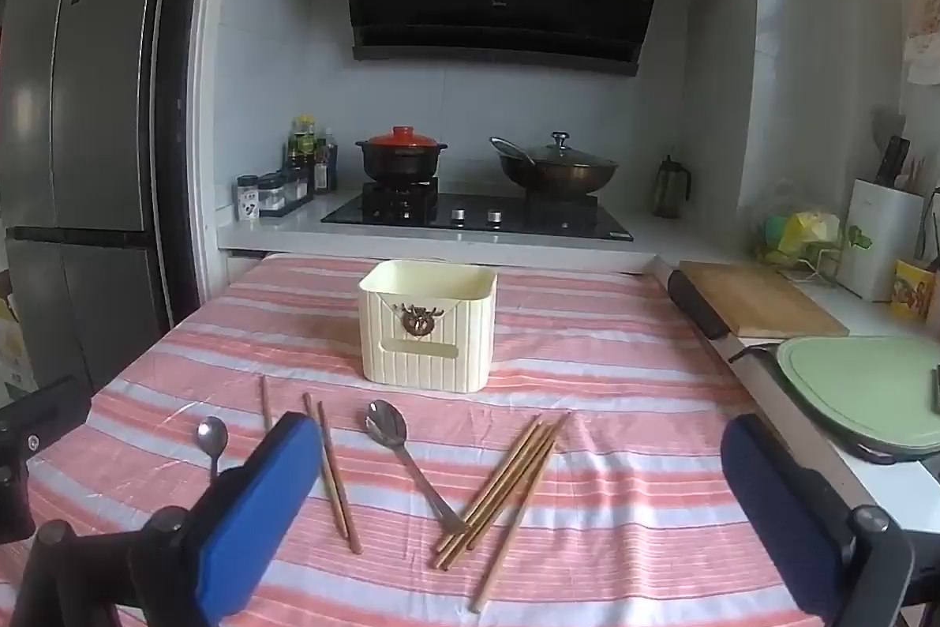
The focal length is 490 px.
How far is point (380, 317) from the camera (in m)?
0.55
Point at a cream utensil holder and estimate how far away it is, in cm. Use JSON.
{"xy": [425, 315], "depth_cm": 54.7}
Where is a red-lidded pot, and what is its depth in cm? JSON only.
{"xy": [398, 158], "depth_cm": 119.5}
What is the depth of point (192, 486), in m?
0.35
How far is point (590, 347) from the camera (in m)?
0.71
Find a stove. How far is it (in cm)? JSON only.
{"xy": [420, 204], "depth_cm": 123.1}
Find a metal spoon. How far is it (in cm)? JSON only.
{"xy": [385, 425], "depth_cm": 48.4}
